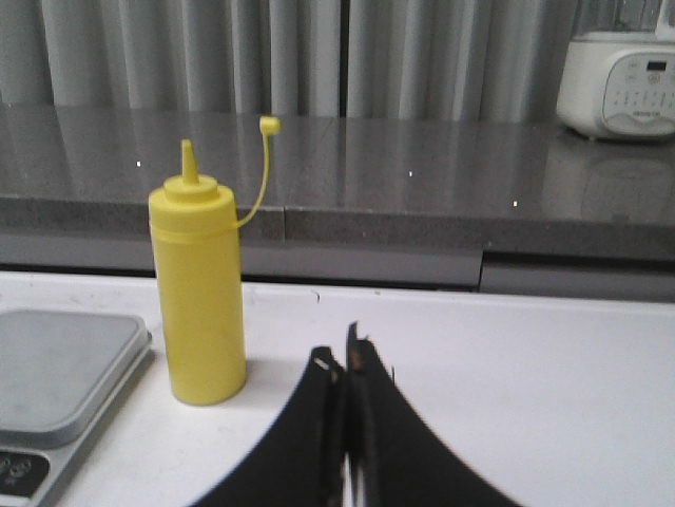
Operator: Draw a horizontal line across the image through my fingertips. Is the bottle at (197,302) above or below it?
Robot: above
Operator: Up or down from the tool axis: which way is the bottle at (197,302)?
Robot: down
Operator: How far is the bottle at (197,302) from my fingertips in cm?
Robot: 28.9
